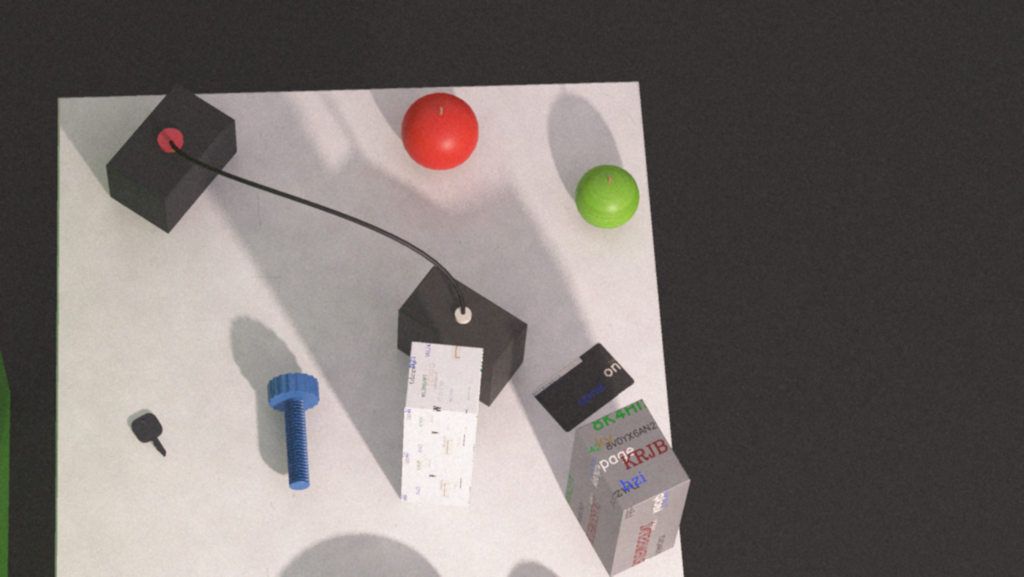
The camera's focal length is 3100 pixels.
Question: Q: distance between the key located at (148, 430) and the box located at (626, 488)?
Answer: 0.48 m

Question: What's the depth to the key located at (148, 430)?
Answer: Somewhere near 2.91 m.

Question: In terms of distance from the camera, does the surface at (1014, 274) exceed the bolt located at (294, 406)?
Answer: yes

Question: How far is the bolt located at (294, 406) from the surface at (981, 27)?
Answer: Just about 1.43 m.

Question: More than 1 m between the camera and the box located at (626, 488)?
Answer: yes

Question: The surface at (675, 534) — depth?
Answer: The depth is 2.86 m.

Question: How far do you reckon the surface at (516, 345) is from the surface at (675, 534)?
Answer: My estimate is 0.23 m.

